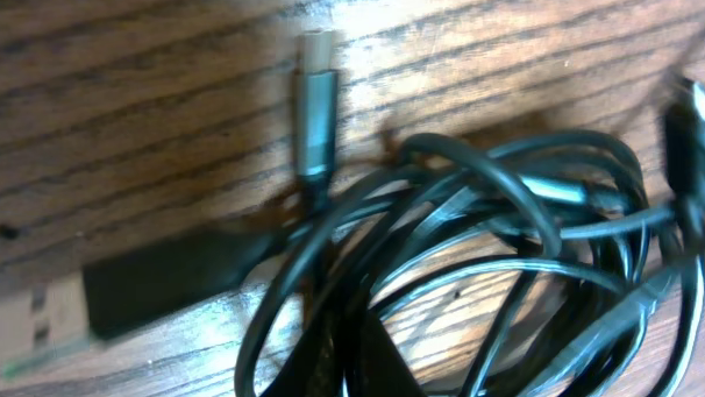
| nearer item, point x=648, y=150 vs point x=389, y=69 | Point x=389, y=69. |
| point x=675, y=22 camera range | 4.2 inches. |
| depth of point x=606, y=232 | 4.2 inches. |
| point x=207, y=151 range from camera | 3.1 inches. |
